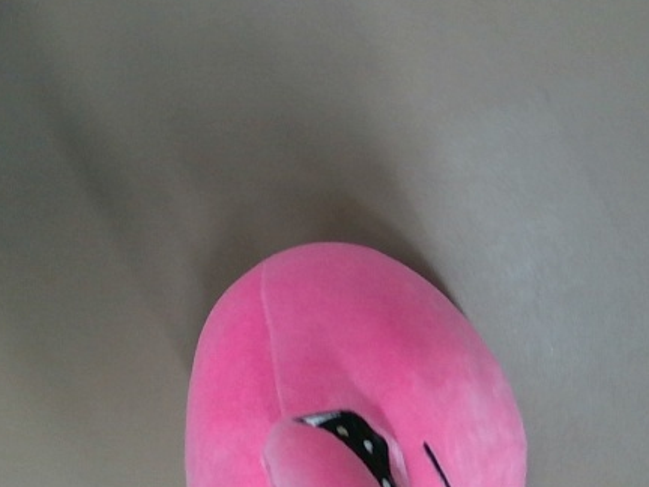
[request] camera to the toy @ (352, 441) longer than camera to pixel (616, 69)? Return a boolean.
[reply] False
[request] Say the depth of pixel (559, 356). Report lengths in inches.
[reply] About 12.0 in
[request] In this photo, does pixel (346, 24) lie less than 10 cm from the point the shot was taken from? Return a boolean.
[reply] False
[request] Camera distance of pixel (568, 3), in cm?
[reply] About 28.7 cm
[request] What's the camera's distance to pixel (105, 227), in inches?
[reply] About 13.3 in
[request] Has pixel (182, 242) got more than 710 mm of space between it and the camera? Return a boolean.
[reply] False
